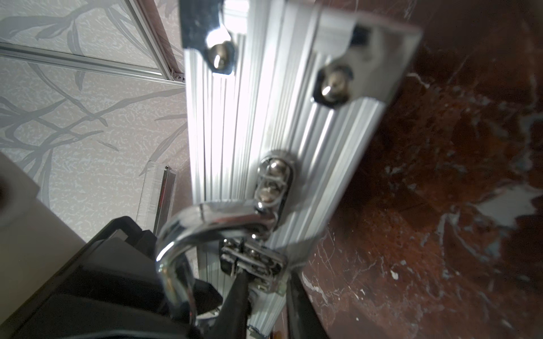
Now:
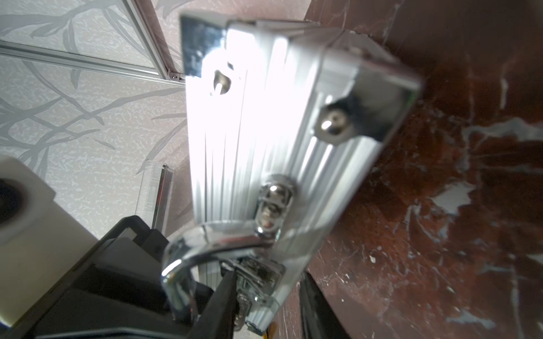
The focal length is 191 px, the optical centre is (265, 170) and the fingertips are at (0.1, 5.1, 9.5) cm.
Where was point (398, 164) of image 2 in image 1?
[426, 164]
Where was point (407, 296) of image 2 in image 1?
[442, 324]
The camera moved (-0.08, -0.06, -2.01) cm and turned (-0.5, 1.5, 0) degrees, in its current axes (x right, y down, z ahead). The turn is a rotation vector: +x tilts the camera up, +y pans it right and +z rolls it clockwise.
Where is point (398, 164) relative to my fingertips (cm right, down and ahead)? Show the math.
In image 1: (426, 164)
Lens distortion: small
Corrected for the turn = (426, 164) rotated by (0.5, -1.5, 0) degrees = (418, 162)
Parallax in x = 418 - 398 = 20 px
Pixels from centre = 418 - 265 = 153 px
Depth = (focal length * move right - pixels from centre * move ahead) / parallax = (191 * (-0.08) - 153 * (-2.01)) / 20 = (-15.28 - (-307.53)) / 20 = 292.25 / 20 = 14.6 cm
Right of the camera = (x - centre x) * depth / focal length = (398 - 265) * 14.6 / 191 = 10.2 cm
Down from the camera = (y - centre y) * depth / focal length = (164 - 170) * 14.6 / 191 = -0.5 cm
From the fingertips = (right, down, depth) - fingertips = (10.2, -0.5, 14.6) - (0.1, 5.1, 9.5) = (10.1, -5.6, 5.1) cm
Between the fingers? no
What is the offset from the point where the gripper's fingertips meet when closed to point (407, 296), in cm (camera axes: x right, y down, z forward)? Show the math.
In image 1: (442, 324)
Lens distortion: small
Corrected for the turn = (442, 324) rotated by (0.5, -1.5, 0) degrees = (432, 318)
Parallax in x = 432 - 407 = 25 px
Pixels from centre = 432 - 265 = 167 px
Depth = (focal length * move right - pixels from centre * move ahead) / parallax = (191 * (-0.08) - 167 * (-2.01)) / 25 = (-15.28 - (-335.67)) / 25 = 320.39 / 25 = 12.8 cm
Right of the camera: about 9.6 cm
Down from the camera: about 7.9 cm
From the fingertips = (right, down, depth) - fingertips = (9.6, 7.9, 12.8) - (0.1, 5.1, 9.5) = (9.5, 2.8, 3.3) cm
Between the fingers? no
